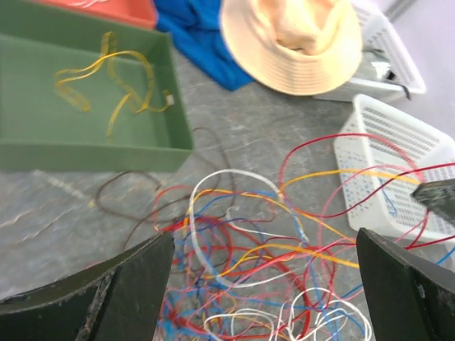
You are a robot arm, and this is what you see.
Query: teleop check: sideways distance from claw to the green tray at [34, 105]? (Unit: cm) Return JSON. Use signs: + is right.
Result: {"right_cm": -26.5}
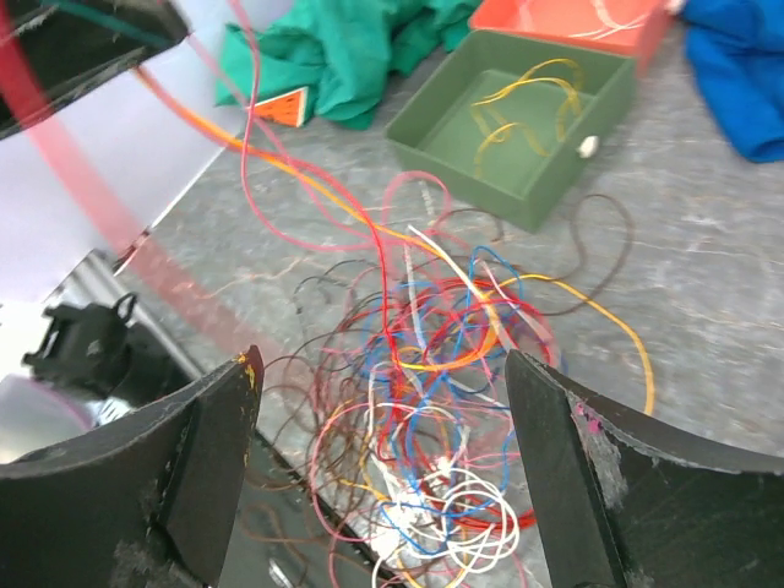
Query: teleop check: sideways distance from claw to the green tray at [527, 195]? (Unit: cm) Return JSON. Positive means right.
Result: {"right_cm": 12.7}
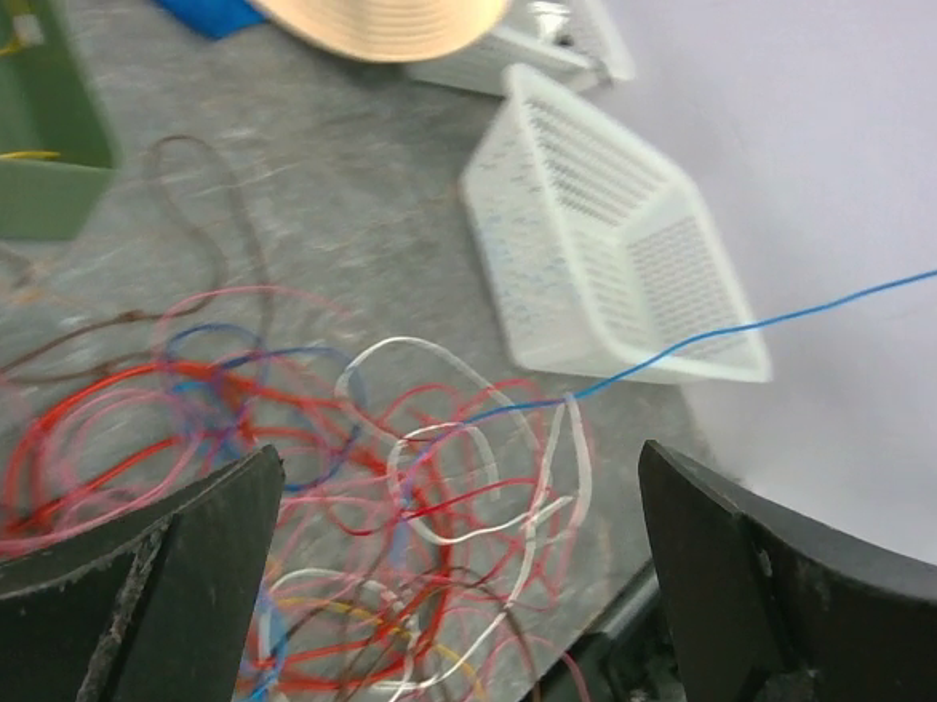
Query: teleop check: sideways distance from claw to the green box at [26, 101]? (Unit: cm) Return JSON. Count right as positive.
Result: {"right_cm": -21.3}
